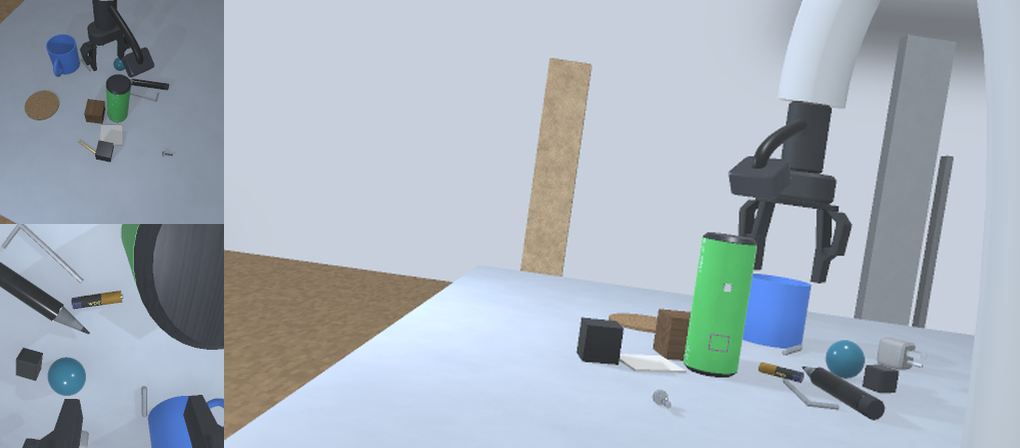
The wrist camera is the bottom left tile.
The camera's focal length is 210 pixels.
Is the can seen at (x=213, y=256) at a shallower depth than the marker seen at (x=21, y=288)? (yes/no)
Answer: Yes.
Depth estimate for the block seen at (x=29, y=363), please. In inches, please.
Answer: Approx. 7.9 inches.
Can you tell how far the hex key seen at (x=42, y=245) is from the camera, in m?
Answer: Approx. 0.162 metres.
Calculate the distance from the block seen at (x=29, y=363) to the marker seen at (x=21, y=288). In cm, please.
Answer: Approx. 7.6 centimetres.
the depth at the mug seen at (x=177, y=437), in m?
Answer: Approx. 0.205 metres.
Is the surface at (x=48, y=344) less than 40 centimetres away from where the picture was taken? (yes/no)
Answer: Yes.
